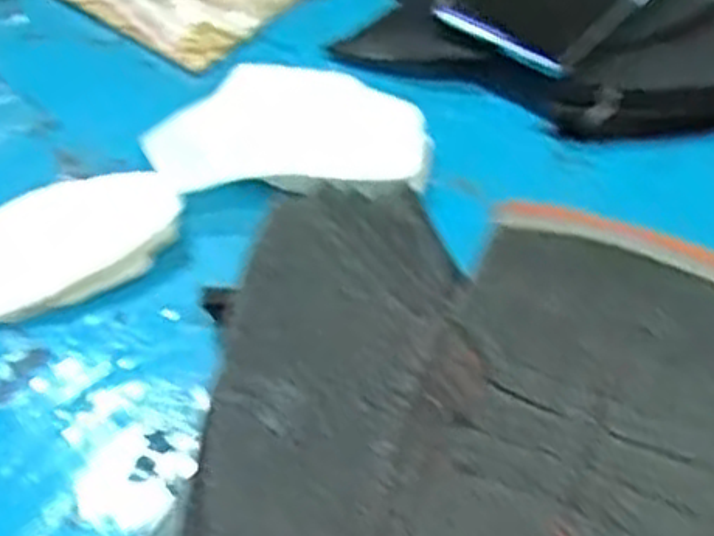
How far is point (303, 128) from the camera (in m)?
0.414
